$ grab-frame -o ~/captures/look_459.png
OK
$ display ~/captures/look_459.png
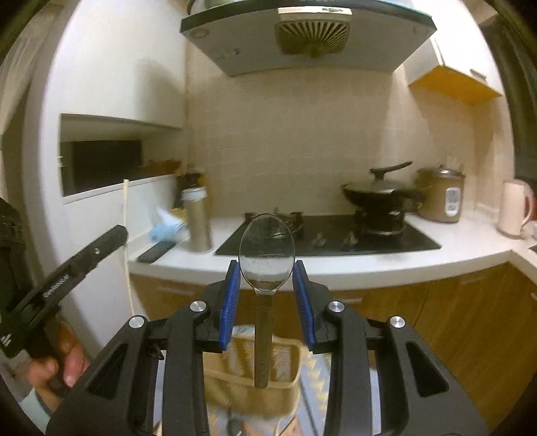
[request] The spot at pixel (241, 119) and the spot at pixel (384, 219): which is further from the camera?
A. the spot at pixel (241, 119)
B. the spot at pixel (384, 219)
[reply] A
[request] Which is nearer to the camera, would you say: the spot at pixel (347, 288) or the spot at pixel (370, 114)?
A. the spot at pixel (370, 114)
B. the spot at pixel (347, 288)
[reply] B
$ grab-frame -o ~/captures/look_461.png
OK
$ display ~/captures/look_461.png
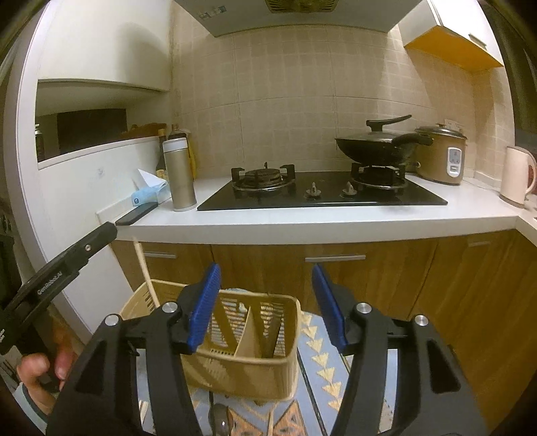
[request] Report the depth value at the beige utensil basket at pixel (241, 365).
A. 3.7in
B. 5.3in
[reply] B
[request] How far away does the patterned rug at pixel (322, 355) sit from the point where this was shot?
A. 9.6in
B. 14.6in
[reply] A
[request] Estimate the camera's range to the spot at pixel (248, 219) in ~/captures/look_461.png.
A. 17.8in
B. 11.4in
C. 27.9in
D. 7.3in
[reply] A
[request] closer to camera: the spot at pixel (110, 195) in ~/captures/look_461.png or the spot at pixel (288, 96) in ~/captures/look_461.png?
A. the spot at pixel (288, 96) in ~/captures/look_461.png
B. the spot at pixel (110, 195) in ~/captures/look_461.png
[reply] B
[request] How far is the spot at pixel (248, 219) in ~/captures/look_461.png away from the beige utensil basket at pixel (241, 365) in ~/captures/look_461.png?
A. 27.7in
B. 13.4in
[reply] B
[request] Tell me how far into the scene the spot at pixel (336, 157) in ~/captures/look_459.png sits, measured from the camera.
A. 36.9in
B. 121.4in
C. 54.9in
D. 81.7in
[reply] A
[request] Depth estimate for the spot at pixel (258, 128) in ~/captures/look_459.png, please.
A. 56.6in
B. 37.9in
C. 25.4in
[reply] B
